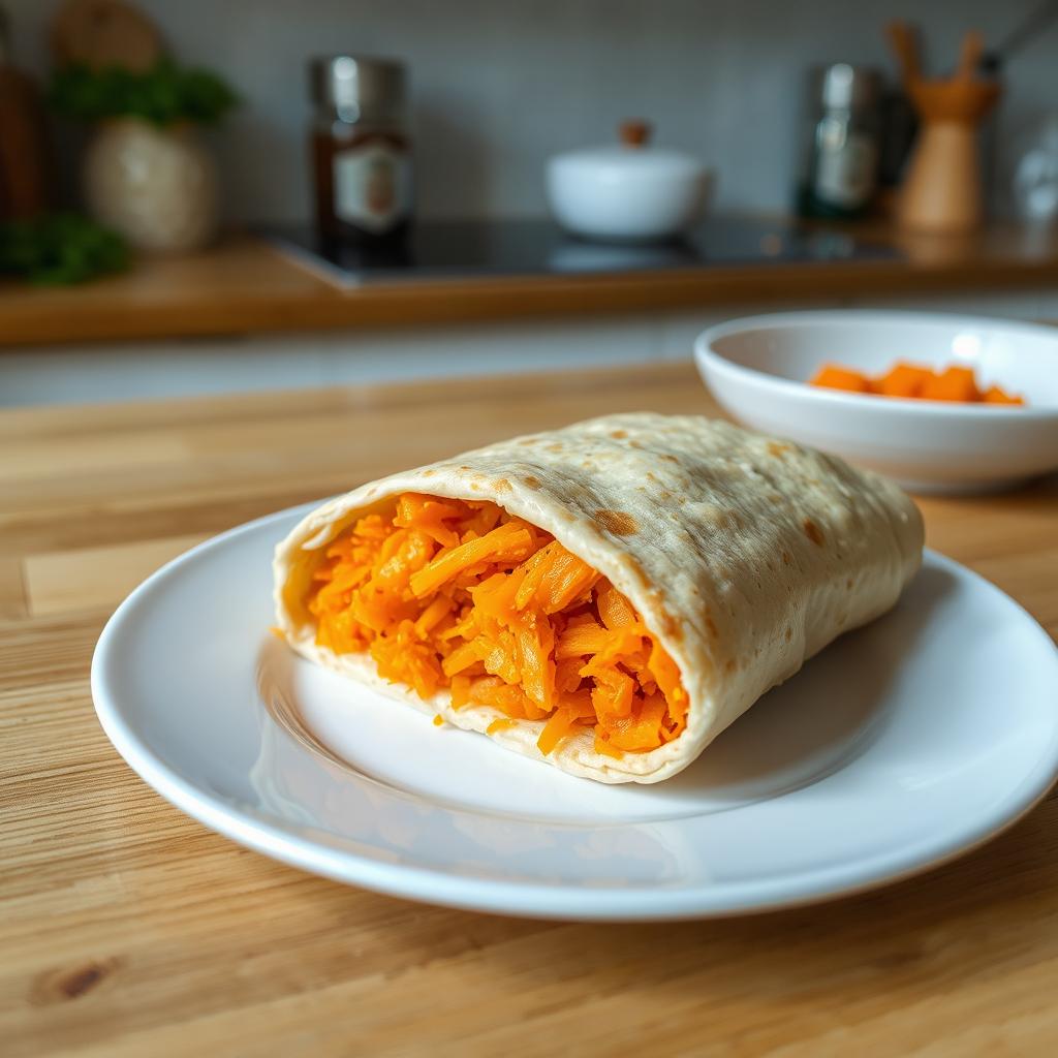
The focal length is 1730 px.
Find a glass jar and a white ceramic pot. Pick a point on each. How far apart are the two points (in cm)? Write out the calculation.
Glass jar: pixel (361, 148), depth ≈ 170.3 cm
White ceramic pot: pixel (627, 189), depth ≈ 179.8 cm
Difference across the image ≈ 26.9 cm
Depth difference = 179.8 - 170.3 = 9.5 cm
Distance = sqrt(difference across the image^2 + depth difference^2) = sqrt(26.9^2 + 9.5^2) = 28.5 cm
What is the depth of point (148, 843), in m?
0.787
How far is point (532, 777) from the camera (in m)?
0.832
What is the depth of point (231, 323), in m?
1.506
